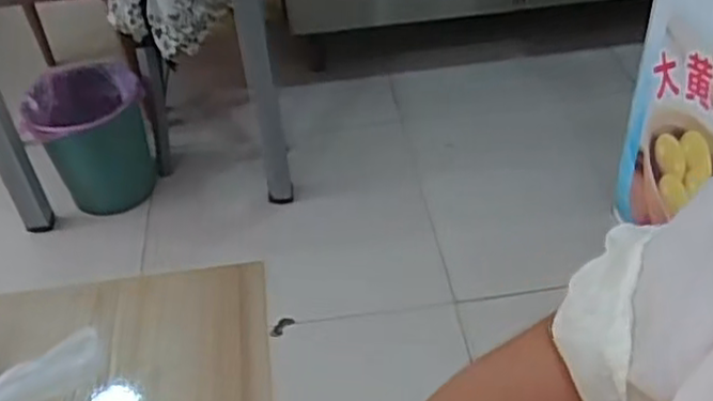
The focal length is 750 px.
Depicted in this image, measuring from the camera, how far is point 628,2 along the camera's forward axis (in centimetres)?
209.3

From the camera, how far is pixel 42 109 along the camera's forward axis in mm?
1495

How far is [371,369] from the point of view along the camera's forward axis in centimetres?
140.6

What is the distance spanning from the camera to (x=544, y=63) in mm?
2050

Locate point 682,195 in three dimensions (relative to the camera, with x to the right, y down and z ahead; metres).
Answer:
(0.550, -0.009, 1.269)

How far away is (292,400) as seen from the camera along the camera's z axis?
1401 millimetres

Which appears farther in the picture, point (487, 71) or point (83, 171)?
point (487, 71)

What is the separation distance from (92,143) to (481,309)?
2.711 ft

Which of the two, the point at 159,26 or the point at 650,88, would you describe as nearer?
the point at 650,88

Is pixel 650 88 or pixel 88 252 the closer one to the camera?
pixel 650 88

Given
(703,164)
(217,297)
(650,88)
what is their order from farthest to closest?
(650,88) → (703,164) → (217,297)

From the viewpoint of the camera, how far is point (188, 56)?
1549mm

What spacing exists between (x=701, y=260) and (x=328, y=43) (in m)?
1.922

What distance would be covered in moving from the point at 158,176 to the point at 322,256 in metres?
0.404

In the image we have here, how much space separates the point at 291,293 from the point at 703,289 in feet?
4.629

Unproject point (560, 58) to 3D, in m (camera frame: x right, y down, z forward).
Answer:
(0.556, -0.387, 2.051)

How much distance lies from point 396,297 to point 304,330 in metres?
0.414

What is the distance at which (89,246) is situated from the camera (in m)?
1.554

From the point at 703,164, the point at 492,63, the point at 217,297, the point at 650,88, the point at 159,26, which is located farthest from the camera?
the point at 492,63

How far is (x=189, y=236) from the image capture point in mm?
1564

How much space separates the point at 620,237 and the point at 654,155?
3.645 ft

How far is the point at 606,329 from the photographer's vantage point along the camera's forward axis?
30.9cm

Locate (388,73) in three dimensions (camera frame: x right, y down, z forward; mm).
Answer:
(83, -329, 1947)
